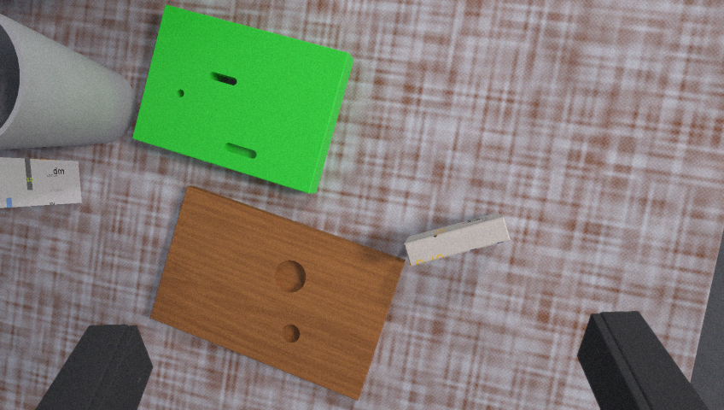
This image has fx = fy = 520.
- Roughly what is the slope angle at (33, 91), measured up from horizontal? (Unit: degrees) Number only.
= 84
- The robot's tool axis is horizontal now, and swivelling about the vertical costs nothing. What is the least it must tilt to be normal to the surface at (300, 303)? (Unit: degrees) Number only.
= 90
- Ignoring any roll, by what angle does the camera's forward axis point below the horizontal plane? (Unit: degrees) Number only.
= 80
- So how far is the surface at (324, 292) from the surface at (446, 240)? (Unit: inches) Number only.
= 4
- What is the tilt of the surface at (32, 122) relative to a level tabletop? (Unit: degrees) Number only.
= 84
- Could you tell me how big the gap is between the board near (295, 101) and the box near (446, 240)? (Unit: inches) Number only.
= 3
